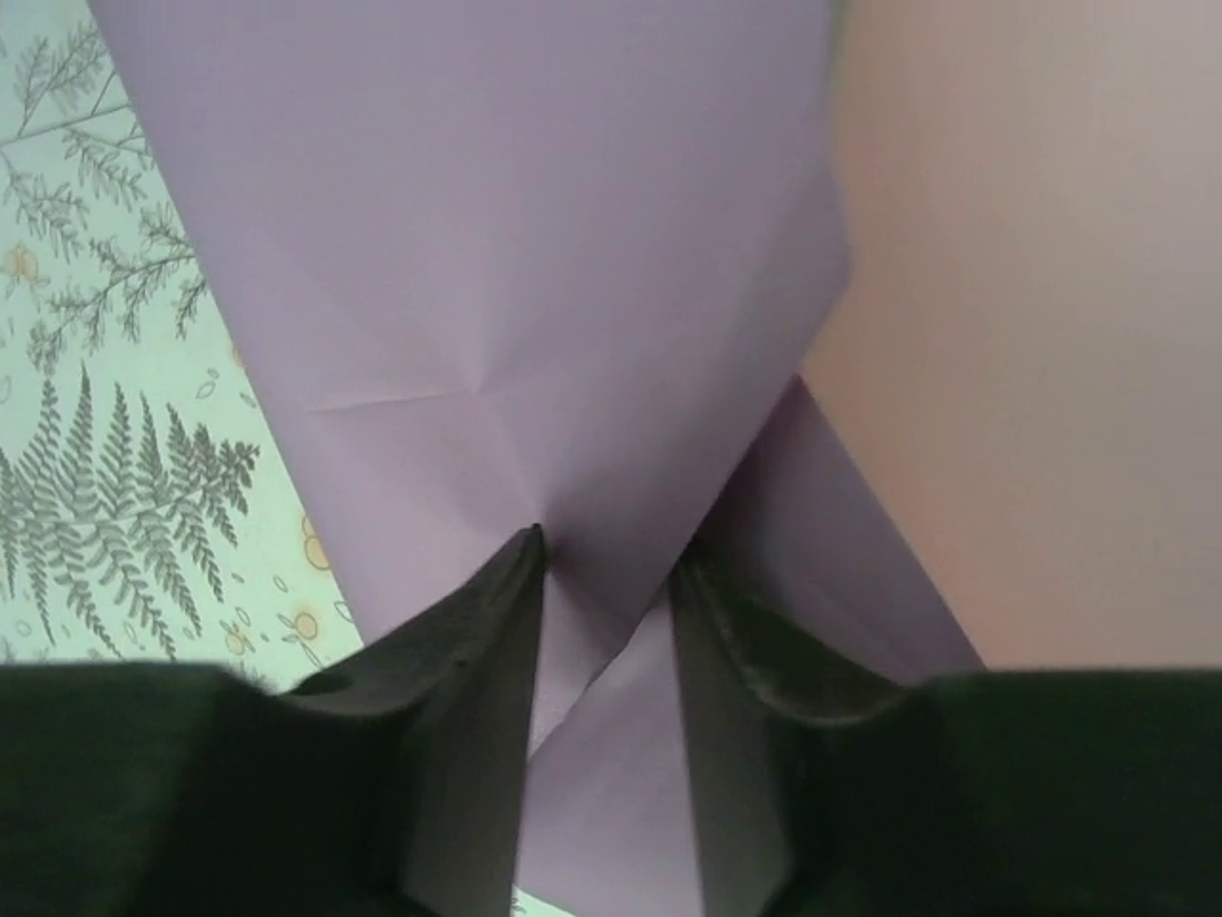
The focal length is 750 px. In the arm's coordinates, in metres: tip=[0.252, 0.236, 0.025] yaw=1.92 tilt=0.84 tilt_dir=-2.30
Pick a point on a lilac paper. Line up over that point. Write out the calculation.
Lilac paper: at (520, 247)
Spot straight below the gripper: (615, 547)
Error right in the picture ≈ -0.022 m
Error up in the picture ≈ 0.060 m
Picture right, in the arm's axes = (cos(yaw), sin(yaw)) = (cos(1.92), sin(1.92)) = (-0.342, 0.940)
Picture up, in the arm's axes = (-sin(yaw), cos(yaw)) = (-0.940, -0.342)
Move = error right * picture right + error up * picture up = -0.022 * (-0.342, 0.940) + 0.060 * (-0.940, -0.342) = (-0.049, -0.041) m
Target = tip + move = (0.252, 0.236) + (-0.049, -0.041) = (0.203, 0.195) m
Distance to move = sqrt((-0.049)^2 + (-0.041)^2) = 0.064 m
Lined up to begin with (within 0.02 m)? 0.064 >= 0.02, so no
